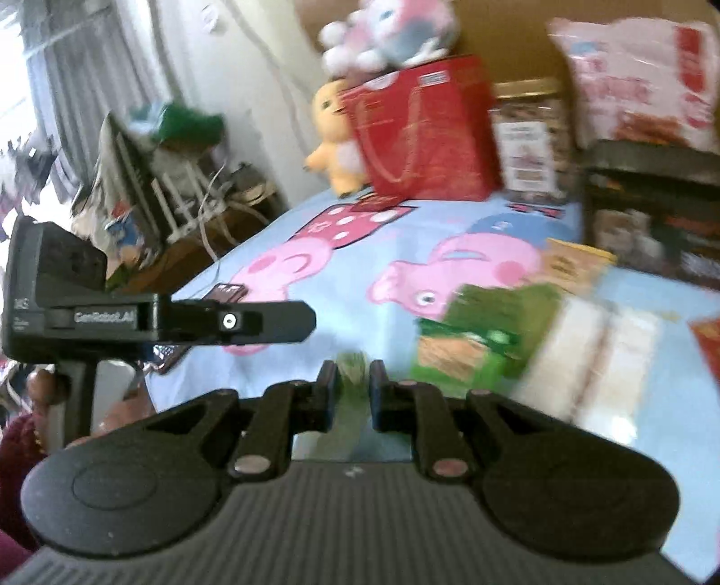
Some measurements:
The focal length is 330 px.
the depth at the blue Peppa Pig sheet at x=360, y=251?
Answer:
40.7 cm.
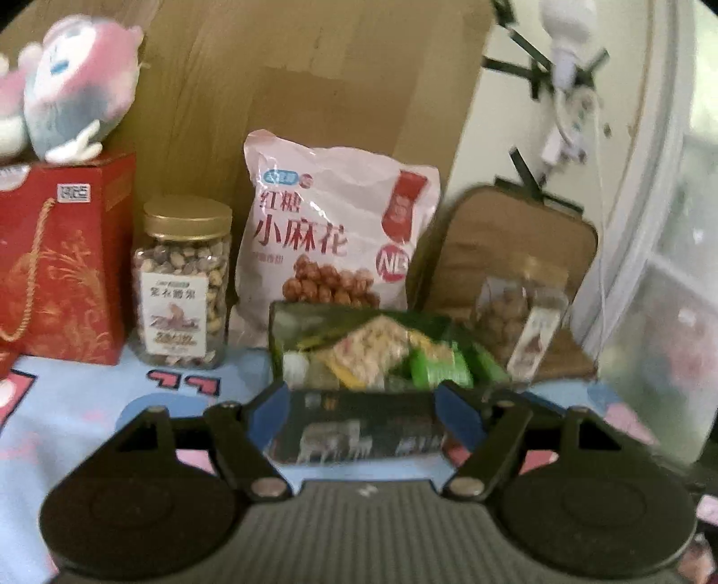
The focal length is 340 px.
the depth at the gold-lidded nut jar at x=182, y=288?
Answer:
25.8 cm.
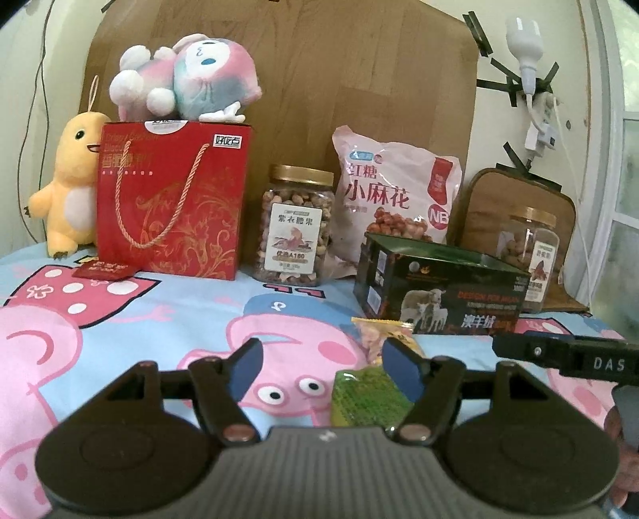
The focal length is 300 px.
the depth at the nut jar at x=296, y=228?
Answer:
36.6 cm.
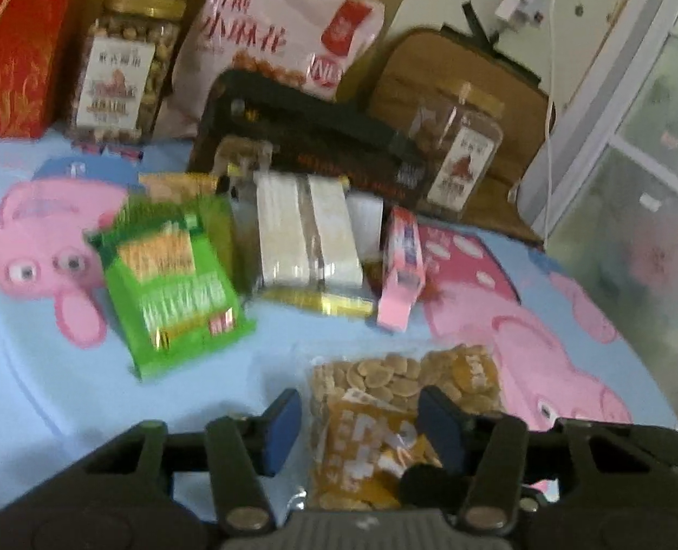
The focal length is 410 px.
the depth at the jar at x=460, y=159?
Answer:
44.5 cm.
